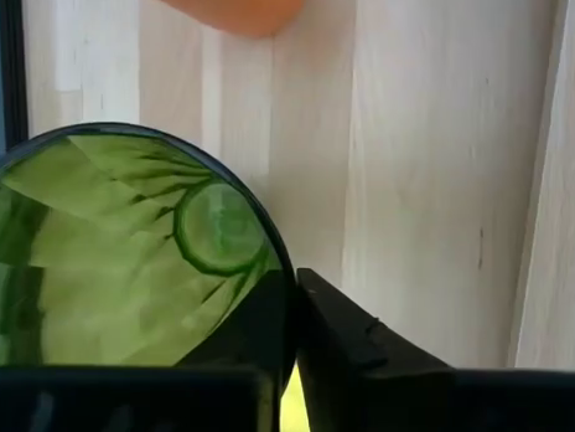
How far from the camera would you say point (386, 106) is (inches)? 9.0 inches.
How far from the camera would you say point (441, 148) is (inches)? 8.8 inches.
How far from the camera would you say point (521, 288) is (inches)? 8.1 inches.
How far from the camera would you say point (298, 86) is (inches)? 9.4 inches.
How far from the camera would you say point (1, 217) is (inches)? 4.6 inches.
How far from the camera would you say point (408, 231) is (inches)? 9.2 inches.
